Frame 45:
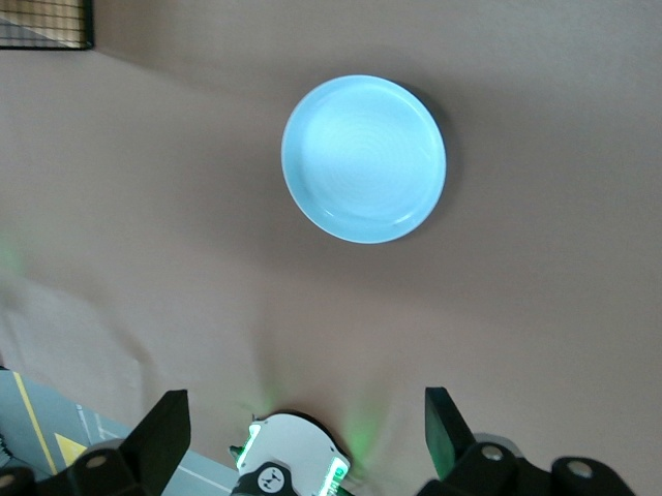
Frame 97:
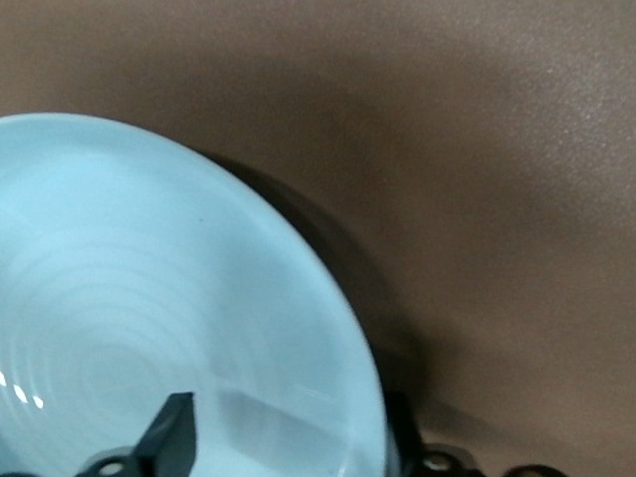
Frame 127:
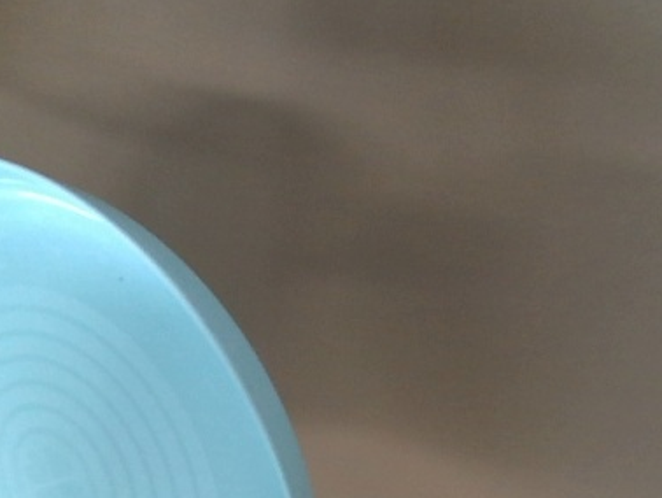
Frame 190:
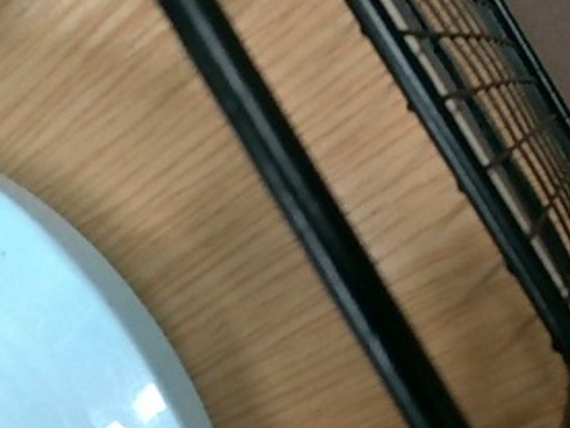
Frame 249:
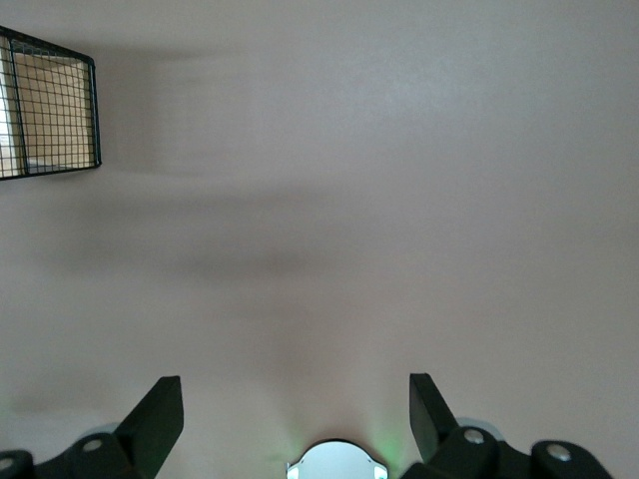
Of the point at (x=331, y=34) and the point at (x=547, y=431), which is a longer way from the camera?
The point at (x=547, y=431)
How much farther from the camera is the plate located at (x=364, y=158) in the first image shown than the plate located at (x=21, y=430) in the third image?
9 inches
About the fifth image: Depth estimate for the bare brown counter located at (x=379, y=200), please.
23 inches
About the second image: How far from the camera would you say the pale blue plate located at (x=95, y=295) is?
6 inches
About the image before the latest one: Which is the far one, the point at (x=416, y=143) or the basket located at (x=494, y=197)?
The point at (x=416, y=143)
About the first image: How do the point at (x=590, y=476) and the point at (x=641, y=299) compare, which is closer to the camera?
The point at (x=590, y=476)
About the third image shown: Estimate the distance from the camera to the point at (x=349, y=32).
12 inches
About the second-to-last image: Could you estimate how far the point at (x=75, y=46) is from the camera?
7 inches
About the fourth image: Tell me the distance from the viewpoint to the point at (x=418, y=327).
6 inches
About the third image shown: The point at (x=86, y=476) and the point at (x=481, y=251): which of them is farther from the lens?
The point at (x=481, y=251)
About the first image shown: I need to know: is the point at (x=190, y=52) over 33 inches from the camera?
No
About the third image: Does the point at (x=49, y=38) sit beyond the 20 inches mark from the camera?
No
